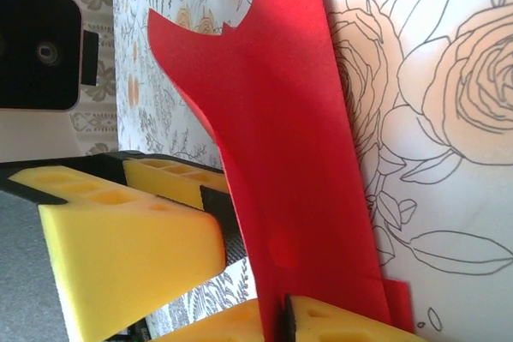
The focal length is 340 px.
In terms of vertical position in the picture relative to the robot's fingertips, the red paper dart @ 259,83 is further up.
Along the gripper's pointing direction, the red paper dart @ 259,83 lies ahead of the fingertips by 3.9cm.
